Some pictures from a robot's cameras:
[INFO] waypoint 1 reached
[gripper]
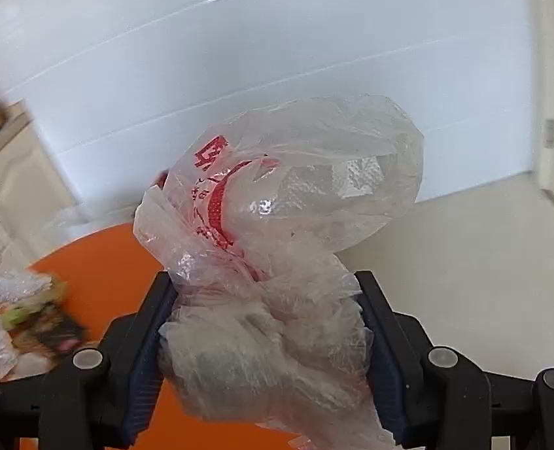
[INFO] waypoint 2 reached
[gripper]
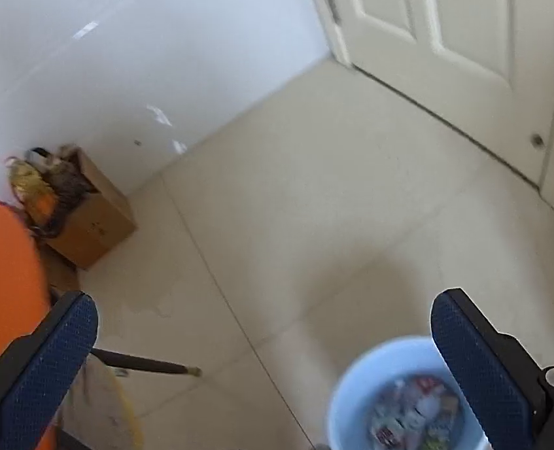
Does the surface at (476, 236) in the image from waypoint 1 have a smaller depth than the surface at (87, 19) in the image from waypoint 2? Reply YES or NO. NO.
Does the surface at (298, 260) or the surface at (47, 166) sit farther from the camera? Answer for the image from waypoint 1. The surface at (47, 166).
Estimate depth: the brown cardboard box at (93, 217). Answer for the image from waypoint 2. 1.20 meters.
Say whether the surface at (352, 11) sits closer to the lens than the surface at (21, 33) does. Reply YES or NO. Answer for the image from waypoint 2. NO.
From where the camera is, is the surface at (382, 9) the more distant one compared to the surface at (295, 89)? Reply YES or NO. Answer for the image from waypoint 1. NO.
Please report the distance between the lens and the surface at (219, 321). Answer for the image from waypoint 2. 1.06 meters.
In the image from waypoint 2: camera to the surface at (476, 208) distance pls 0.98 meters.
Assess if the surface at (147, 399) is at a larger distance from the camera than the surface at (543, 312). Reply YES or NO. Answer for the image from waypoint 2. YES.
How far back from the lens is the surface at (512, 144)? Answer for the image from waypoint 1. 1.35 meters.
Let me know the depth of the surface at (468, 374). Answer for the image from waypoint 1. 0.07 meters.
